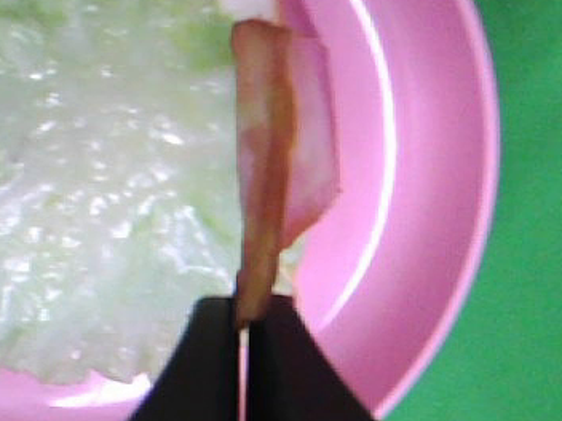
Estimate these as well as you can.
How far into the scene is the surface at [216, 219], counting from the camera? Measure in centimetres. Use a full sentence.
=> From the viewpoint of this photo, the surface at [216, 219] is 20.4cm away.
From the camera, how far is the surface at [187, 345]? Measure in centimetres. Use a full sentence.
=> The surface at [187, 345] is at a depth of 10.1cm.
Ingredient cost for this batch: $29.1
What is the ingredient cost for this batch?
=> The ingredient cost for this batch is $29.1.
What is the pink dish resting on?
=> A green surface
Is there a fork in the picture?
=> No, there is no fork in view.
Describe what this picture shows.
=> A dark gripper is over a pink dish holding a strip of what looks like bacon or ham and a pale green, wet-looking leafy food, all on a green surface.
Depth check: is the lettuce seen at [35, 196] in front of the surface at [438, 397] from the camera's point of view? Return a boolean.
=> True
